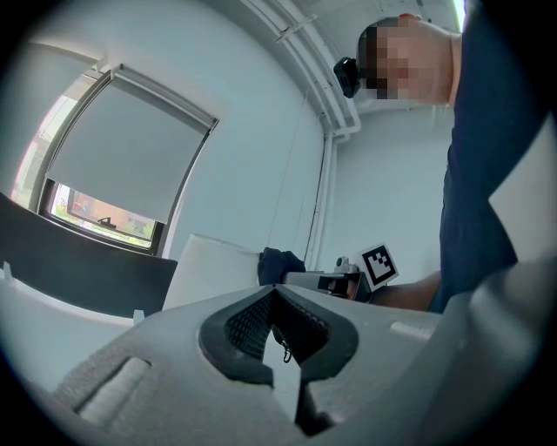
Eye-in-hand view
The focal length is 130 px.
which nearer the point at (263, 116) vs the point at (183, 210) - the point at (183, 210)
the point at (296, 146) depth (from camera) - 101 centimeters
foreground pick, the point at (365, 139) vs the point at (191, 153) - the point at (191, 153)
